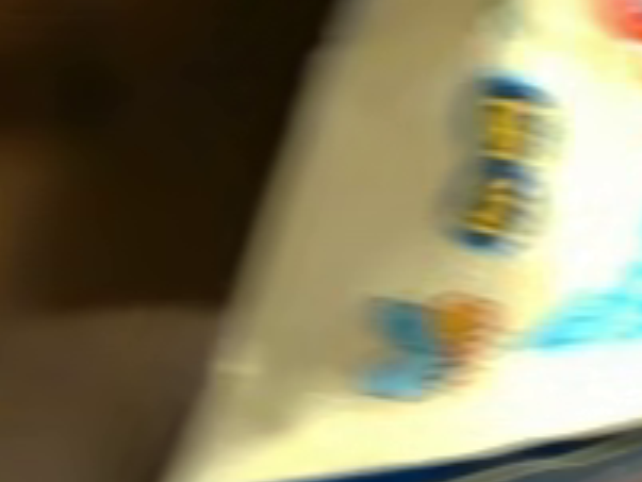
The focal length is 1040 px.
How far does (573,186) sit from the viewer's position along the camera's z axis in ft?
0.41

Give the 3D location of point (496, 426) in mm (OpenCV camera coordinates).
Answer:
(25, 26, 143)

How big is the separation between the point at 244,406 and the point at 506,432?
3.8cm

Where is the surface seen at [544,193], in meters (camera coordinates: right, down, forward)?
(0.027, -0.006, 0.123)

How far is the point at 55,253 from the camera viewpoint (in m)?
0.17

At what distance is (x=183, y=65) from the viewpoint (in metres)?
0.18

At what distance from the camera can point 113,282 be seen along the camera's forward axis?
177mm

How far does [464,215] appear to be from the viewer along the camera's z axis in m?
0.12

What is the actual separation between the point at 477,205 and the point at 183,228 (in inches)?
2.77

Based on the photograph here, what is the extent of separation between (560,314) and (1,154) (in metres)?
0.09

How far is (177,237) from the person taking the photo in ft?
0.59

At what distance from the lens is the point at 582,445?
166 millimetres

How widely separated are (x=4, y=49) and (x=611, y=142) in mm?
99

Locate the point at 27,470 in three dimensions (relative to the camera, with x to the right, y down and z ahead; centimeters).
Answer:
(-4.8, 3.8, 17.3)

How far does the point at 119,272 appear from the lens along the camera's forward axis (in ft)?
0.58

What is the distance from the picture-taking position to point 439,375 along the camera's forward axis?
0.428ft
